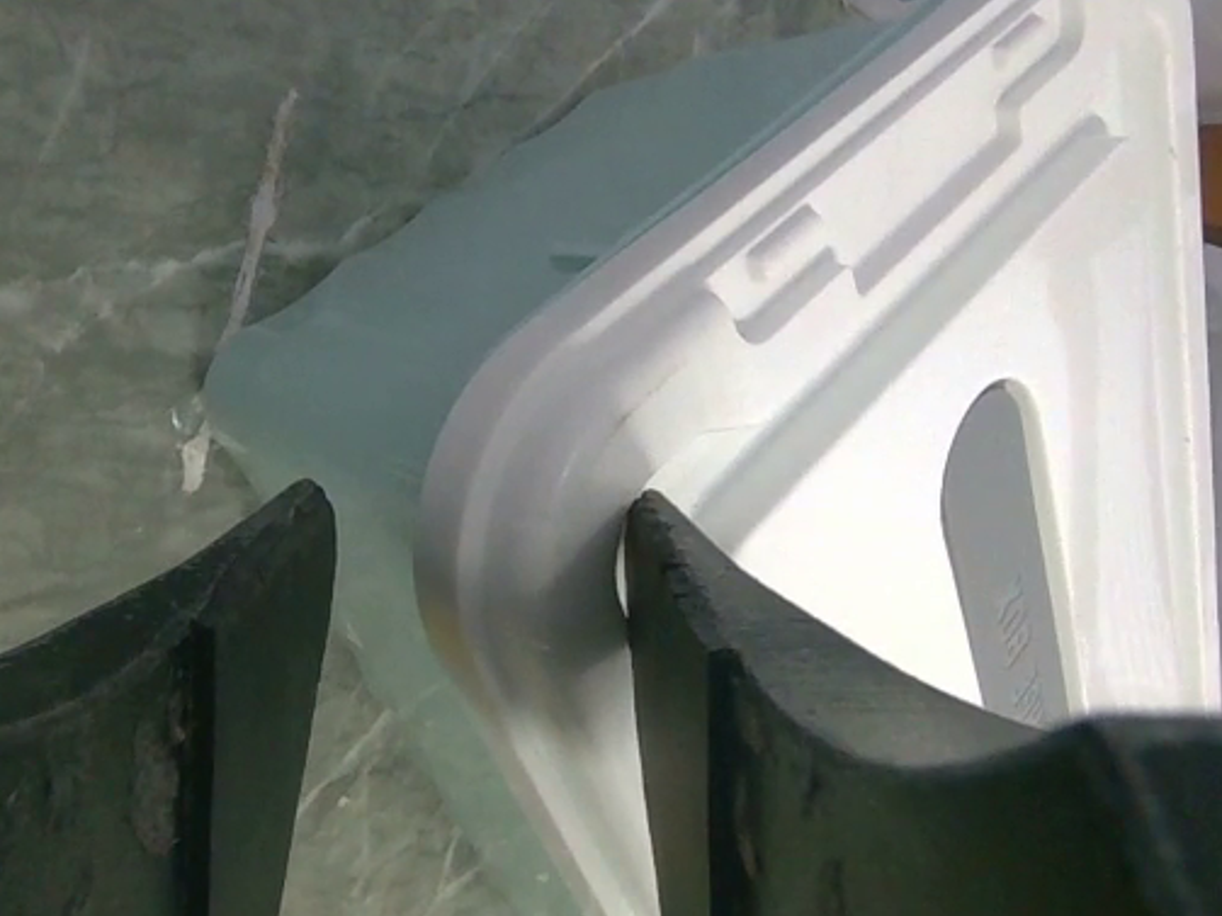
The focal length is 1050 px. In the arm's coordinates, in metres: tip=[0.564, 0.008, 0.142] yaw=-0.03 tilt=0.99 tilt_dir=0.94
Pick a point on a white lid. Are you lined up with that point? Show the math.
White lid: at (941, 249)
Going straight down, the gripper lands at: (476, 501)
Error right in the image ≈ 0.081 m
Error up in the image ≈ 0.036 m
Image right, in the arm's axes = (cos(yaw), sin(yaw)) = (cos(-0.03), sin(-0.03)) = (1.000, -0.030)
Image up, in the arm's axes = (-sin(yaw), cos(yaw)) = (0.030, 1.000)
Move = error right × image right + error up × image up = 0.081 × (1.000, -0.030) + 0.036 × (0.030, 1.000) = (0.082, 0.034) m
Target = tip + move = (0.564, 0.008) + (0.082, 0.034) = (0.646, 0.042) m
Distance to move = √(0.082² + 0.034²) = 0.089 m
Lined up (within 0.02 m)? 0.089 ≥ 0.02, so no
